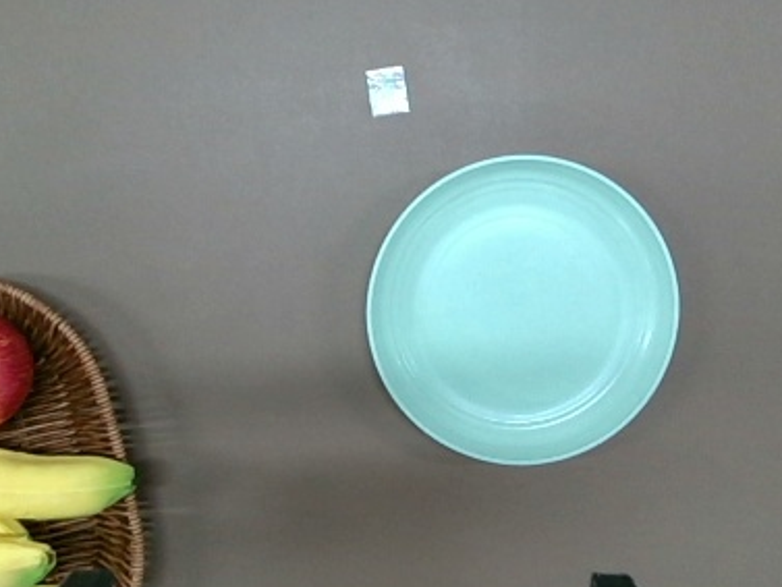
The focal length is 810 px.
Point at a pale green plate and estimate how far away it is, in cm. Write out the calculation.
Position in the image: (525, 289)
Opposite edges: (368, 310), (677, 310)
Apparent size = 677 - 368 = 309 px
Real size ≈ 19.7 cm
Distance from the camera = focal length · real size / apparent size = 810 · 19.7 / 309 = 51.6 cm
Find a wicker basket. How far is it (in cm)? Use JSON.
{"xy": [69, 413], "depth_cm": 51.7}
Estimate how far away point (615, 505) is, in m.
0.54
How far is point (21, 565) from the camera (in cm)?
45.4
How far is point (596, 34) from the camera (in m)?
0.51
